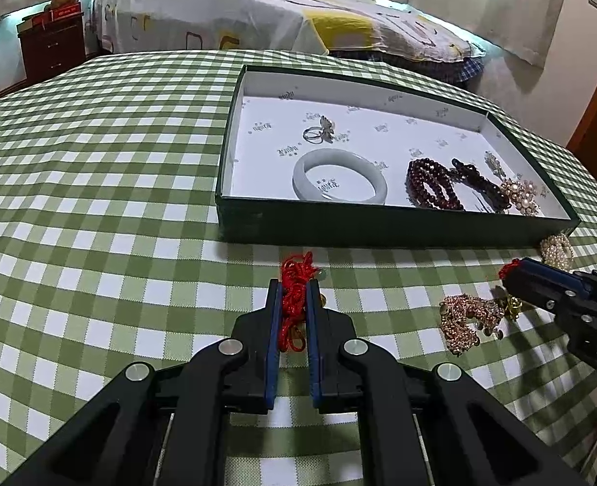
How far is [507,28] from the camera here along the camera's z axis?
39.11 inches

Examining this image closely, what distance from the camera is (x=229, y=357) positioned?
7.2 cm

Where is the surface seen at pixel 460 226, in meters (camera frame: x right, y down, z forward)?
(0.105, -0.009, 0.175)

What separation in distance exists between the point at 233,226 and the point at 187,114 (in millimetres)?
164

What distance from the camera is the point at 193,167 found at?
0.680ft

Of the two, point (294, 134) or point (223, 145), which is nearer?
point (223, 145)

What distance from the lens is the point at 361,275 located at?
0.170m

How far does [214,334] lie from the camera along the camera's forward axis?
0.134 m

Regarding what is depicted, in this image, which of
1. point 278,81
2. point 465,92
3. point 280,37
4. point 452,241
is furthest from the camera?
point 465,92

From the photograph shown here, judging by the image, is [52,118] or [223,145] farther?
[52,118]

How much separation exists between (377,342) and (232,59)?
16.30 inches

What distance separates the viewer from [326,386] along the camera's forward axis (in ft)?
0.220

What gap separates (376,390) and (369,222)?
0.115 metres

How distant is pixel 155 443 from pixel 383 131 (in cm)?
30.6

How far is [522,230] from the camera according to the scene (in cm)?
18.9

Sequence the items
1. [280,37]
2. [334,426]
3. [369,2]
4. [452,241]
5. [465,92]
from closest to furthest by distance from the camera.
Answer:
1. [334,426]
2. [452,241]
3. [280,37]
4. [465,92]
5. [369,2]

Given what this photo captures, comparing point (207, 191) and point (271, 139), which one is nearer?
point (207, 191)

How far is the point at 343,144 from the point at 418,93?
14.7cm

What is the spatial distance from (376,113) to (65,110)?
1.197 ft

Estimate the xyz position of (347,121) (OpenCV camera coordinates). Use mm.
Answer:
(50, -122, 285)

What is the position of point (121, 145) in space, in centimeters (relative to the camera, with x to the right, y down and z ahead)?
(-15.0, -8.0, 21.3)

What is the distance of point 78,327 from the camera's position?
4.65 inches

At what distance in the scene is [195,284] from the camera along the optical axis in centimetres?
14.9
